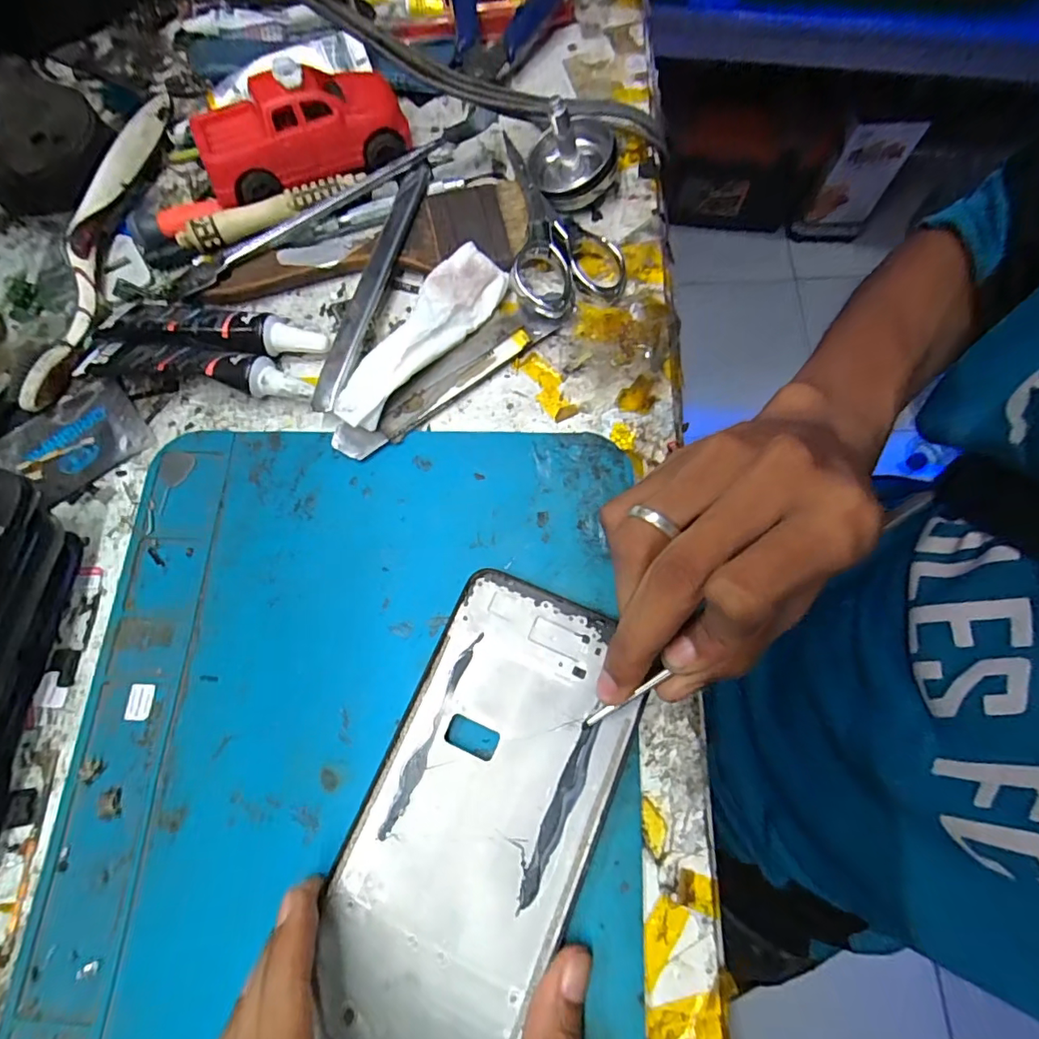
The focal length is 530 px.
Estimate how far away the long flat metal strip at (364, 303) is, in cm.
23.5
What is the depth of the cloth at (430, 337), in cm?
22.4
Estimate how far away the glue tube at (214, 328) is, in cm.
23.0
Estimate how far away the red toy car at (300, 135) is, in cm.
24.5
